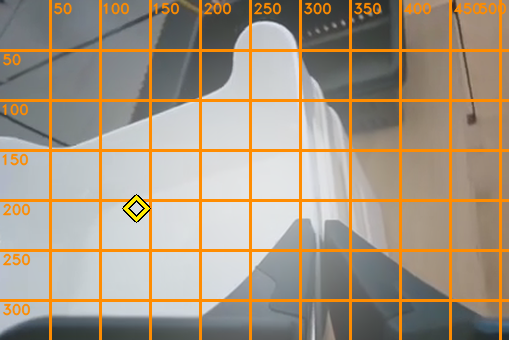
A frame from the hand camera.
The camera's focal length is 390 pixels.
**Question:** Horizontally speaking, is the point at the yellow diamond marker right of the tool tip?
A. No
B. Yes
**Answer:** A

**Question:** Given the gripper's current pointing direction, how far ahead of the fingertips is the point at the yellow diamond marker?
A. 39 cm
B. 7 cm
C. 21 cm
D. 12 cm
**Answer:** D

